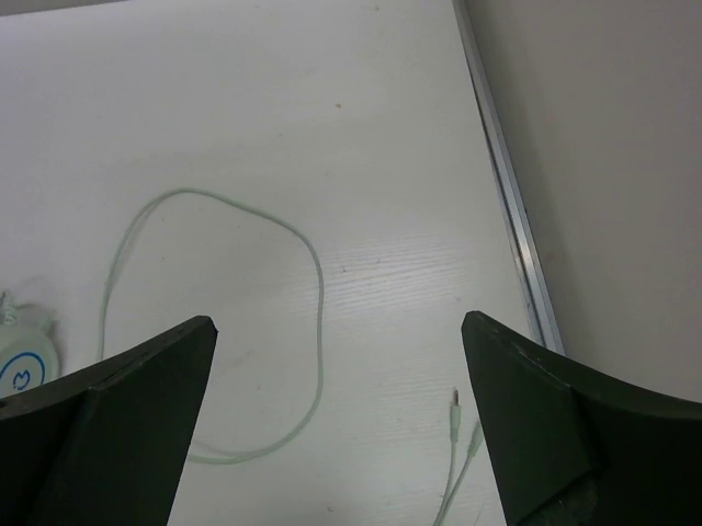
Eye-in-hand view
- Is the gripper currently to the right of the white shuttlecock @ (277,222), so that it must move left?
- I can't see the white shuttlecock here.
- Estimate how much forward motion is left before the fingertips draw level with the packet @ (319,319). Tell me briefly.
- No packet in view, so I can't say.
